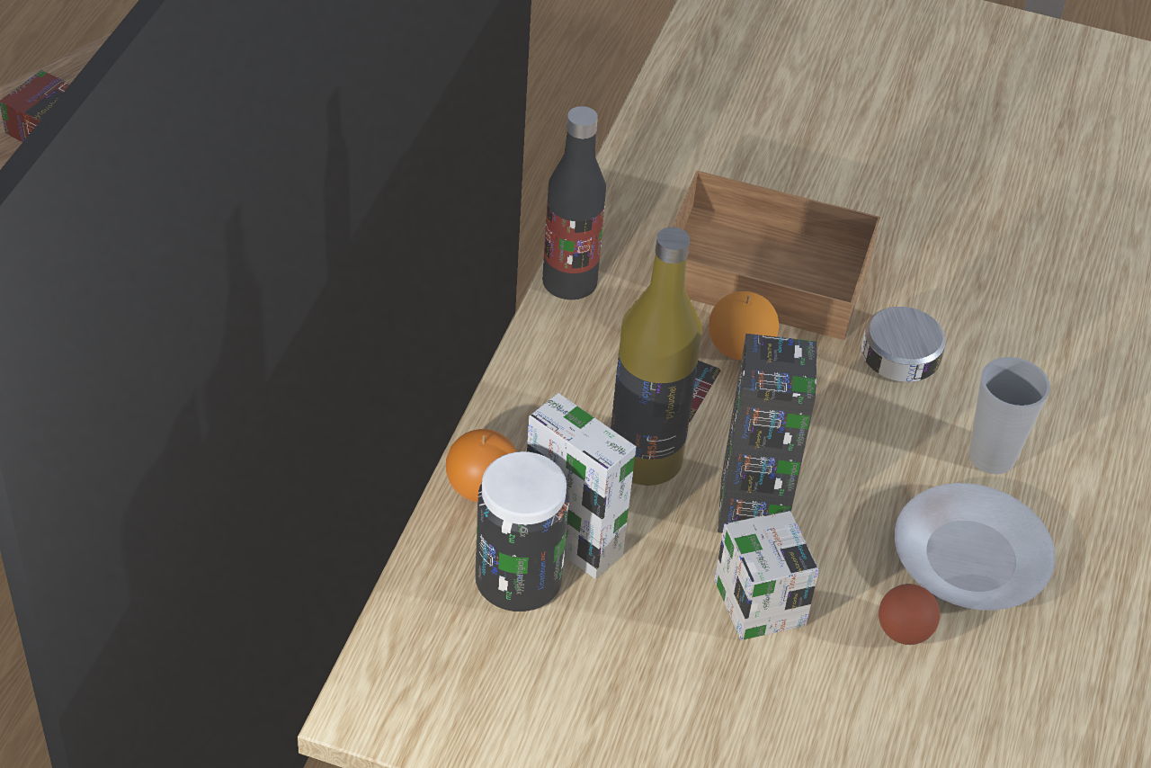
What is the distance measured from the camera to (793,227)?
2.299 meters

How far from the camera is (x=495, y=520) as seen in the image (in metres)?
1.842

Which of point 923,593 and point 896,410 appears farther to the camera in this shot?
point 896,410

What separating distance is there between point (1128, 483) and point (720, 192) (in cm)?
54.9

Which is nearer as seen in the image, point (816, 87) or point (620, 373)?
point (620, 373)

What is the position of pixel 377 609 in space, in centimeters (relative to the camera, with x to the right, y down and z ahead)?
(-18.5, 21.0, 192.5)

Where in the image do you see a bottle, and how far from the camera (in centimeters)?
(575,212), 212.2 centimeters

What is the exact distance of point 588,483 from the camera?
6.159ft

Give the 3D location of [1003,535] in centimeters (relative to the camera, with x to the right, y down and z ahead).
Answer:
(42.0, 14.9, 202.3)

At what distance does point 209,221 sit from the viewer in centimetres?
194.9

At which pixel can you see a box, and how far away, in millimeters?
(768, 427), 1891 millimeters

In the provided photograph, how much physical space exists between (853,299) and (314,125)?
0.594 m

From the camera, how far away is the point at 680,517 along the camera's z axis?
202.0cm

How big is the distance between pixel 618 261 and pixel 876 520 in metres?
0.432

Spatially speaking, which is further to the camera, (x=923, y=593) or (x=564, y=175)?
(x=564, y=175)

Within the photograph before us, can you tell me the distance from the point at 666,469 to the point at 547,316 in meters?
0.255

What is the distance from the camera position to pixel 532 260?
355.0cm

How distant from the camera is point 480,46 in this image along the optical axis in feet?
8.822

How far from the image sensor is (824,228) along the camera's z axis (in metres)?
2.287
